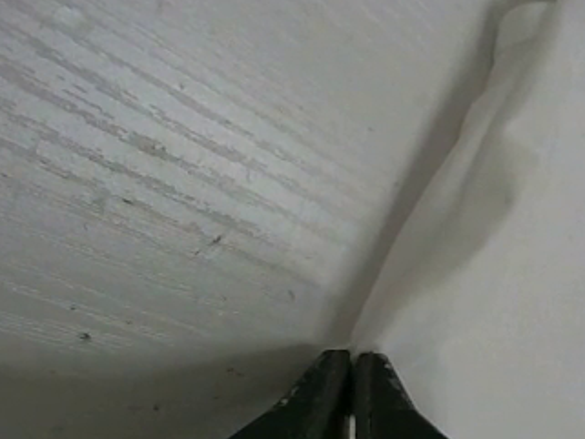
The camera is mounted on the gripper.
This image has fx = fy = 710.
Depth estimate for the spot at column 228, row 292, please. 13.8 cm
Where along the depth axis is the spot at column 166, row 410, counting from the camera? 13.3 cm
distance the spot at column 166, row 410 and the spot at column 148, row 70 6.1 cm
